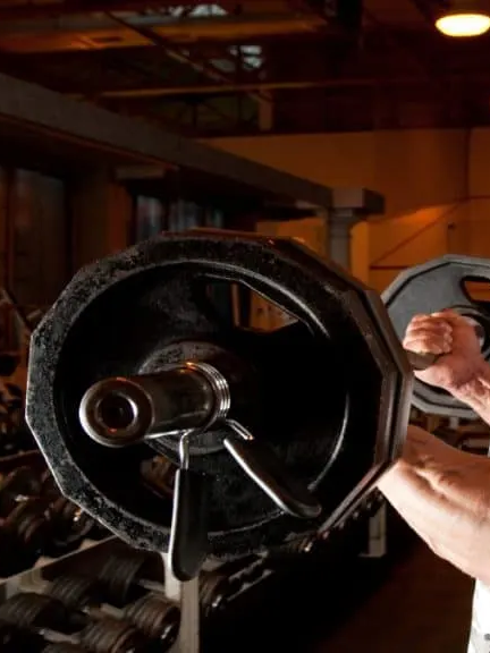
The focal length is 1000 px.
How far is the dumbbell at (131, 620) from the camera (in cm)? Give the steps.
Endpoints: (44, 590), (178, 621)
Actual span: about 38.6 cm
Apparent span = sqrt((178 - 44)^2 + (621 - 590)^2) = 138 px
Depth = focal length * actual span / apparent span = 1000 * 38.6 / 138 = 279.7 cm
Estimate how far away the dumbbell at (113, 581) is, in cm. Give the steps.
Endpoints: (82, 596), (160, 556)
Actual span: about 26.1 cm
Apparent span = sqrt((160 - 82)^2 + (596 - 556)^2) = 88 px
Depth = focal length * actual span / apparent span = 1000 * 26.1 / 88 = 296.6 cm
